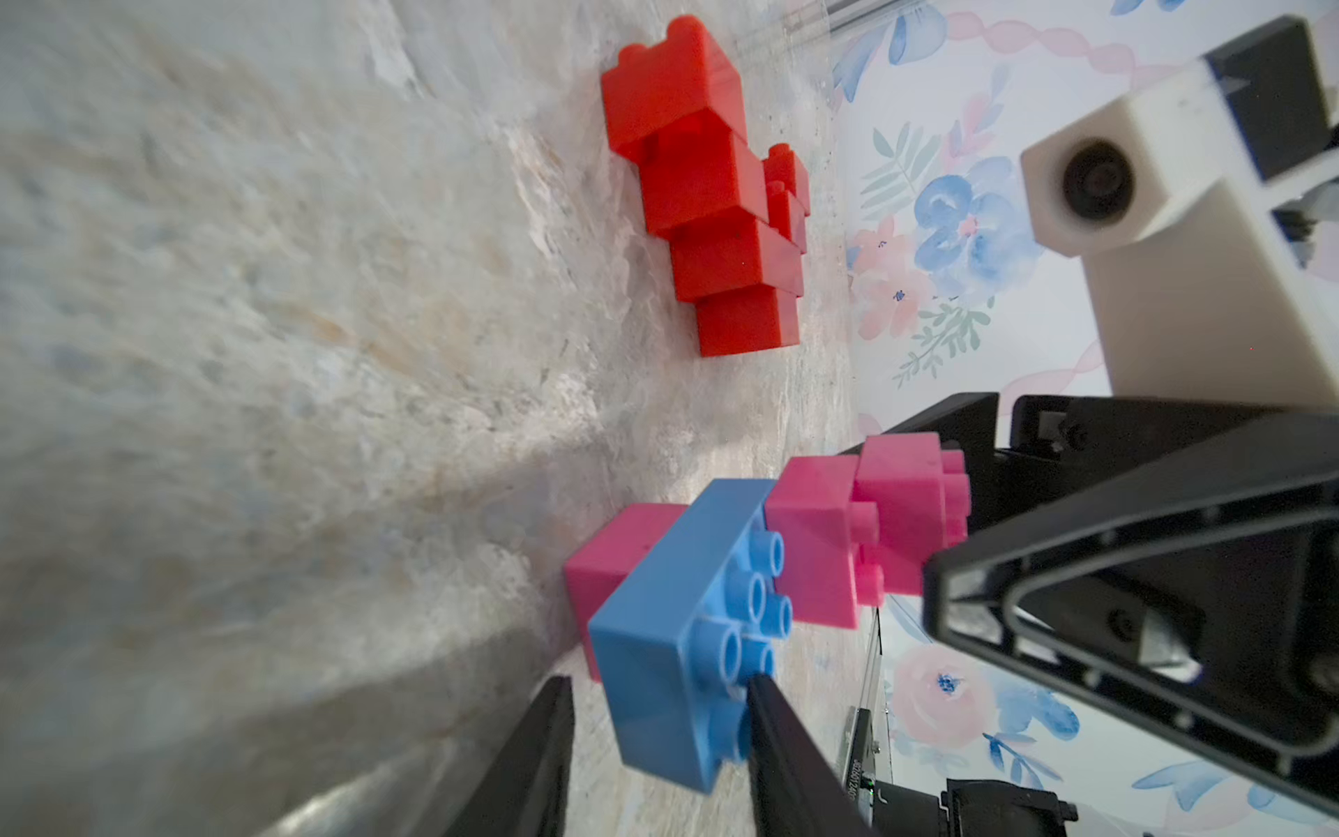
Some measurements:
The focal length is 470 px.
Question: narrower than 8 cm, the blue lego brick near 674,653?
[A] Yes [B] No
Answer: [A]

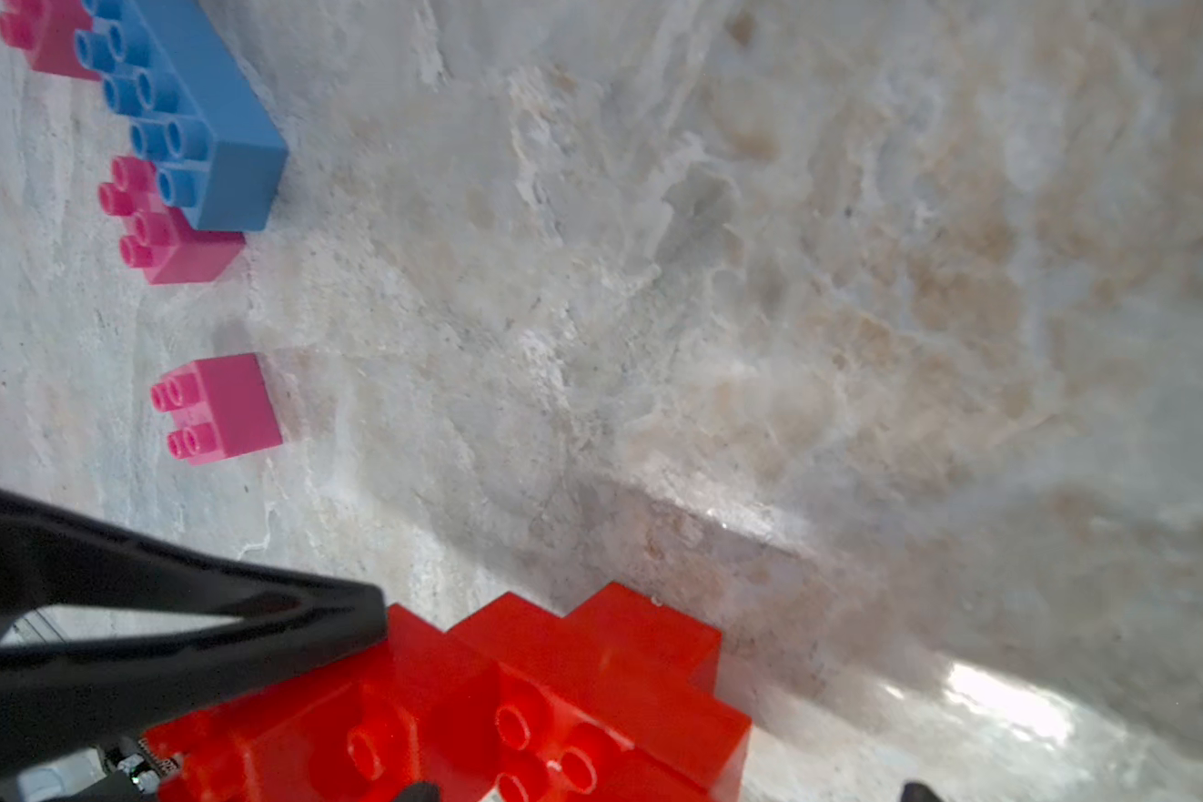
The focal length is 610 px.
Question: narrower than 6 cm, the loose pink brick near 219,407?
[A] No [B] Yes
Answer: [B]

